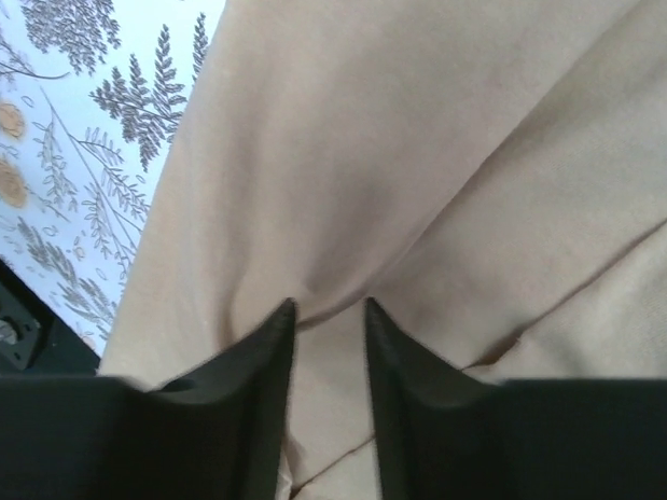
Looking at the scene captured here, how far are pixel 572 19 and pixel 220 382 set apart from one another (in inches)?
4.74

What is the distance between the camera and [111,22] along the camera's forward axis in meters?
0.166

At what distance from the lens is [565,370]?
14.7 centimetres

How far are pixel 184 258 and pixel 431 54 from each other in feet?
0.429

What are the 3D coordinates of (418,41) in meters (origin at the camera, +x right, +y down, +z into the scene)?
(0.025, -0.061, 0.123)

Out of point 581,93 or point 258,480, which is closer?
point 258,480

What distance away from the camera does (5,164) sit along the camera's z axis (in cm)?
22.6

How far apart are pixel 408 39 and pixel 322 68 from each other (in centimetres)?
2.9

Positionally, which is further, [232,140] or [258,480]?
[232,140]

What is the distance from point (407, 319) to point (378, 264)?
0.089 ft

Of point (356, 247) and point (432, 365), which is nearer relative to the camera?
point (432, 365)

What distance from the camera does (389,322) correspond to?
4.56 inches

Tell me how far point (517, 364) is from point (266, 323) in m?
0.096

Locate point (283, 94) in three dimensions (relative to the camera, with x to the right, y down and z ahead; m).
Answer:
(-0.017, -0.054, 0.146)

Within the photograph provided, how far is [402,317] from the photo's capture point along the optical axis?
0.540 feet

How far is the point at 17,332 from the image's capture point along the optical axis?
0.284 m

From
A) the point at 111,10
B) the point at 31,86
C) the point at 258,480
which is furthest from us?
the point at 31,86

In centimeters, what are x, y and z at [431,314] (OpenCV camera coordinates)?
(3.7, 2.4, 16.0)

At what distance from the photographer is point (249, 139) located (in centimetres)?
15.2

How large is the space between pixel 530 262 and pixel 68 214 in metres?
0.222

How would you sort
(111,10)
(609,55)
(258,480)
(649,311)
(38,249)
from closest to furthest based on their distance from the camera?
(258,480), (609,55), (649,311), (111,10), (38,249)

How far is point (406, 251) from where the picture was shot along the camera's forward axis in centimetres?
15.2

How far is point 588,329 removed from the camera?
13.8 centimetres
